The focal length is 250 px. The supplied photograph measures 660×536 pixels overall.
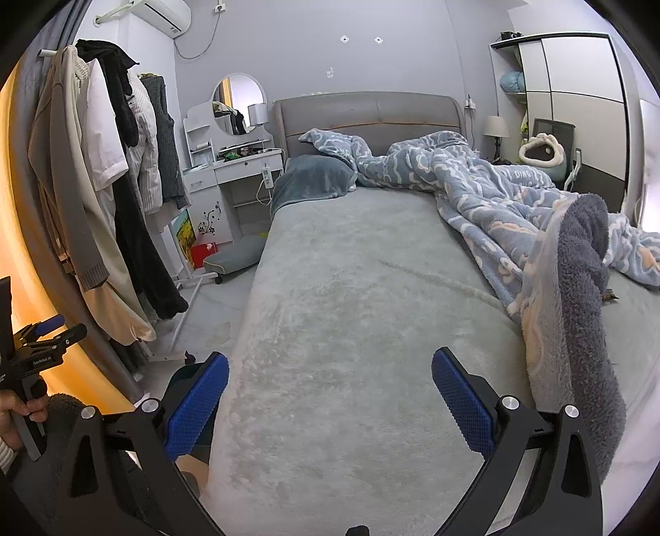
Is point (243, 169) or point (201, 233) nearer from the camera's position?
point (243, 169)

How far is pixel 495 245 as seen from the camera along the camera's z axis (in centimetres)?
42.9

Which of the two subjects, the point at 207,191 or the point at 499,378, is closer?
the point at 499,378

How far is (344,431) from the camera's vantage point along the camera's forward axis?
23.2 centimetres

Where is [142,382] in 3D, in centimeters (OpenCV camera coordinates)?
(-81.8, 45.7, 81.4)

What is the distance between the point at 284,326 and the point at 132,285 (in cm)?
57.8

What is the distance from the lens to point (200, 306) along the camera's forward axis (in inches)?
49.34

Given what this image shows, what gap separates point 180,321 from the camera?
1.107 m

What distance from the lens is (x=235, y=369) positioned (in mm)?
338

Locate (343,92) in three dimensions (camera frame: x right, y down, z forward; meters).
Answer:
(0.112, -1.443, 1.594)

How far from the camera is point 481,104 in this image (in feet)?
5.531

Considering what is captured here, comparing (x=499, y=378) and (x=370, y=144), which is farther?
(x=370, y=144)

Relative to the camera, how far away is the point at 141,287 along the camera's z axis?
0.667m

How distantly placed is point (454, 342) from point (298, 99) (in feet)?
6.372

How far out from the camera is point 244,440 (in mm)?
228

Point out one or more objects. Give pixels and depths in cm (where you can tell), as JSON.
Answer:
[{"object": "grey bed", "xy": [350, 288], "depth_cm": 46.5}, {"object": "wardrobe", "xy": [578, 103]}, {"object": "rumpled blue quilt", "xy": [486, 193], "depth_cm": 63.8}, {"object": "white dressing table", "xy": [231, 169], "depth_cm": 154.8}]

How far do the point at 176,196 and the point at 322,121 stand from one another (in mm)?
1165

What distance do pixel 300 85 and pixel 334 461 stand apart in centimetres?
217.7
